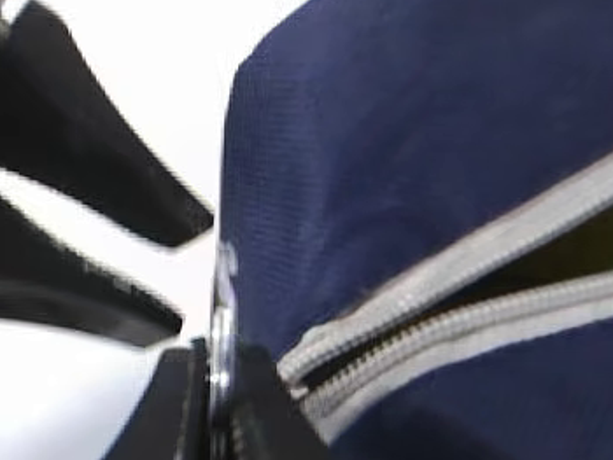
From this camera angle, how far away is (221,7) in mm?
465

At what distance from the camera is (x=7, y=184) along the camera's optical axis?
43.3cm

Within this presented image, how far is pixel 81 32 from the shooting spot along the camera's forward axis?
0.47 m

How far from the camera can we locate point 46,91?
8.82 inches

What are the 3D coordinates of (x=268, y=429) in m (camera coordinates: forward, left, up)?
(0.092, 0.004, -0.021)

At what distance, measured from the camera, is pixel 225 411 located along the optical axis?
0.322 feet

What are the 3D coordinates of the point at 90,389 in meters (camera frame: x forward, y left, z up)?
(0.373, 0.095, -0.071)

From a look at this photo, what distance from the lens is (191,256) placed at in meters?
0.39

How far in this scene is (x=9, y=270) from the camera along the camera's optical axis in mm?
200

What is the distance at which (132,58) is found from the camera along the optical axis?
45.9cm

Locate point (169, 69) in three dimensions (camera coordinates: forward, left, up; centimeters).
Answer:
(45.1, 7.3, 8.6)

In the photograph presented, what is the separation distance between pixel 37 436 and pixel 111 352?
4.7 centimetres

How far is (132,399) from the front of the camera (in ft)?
1.20
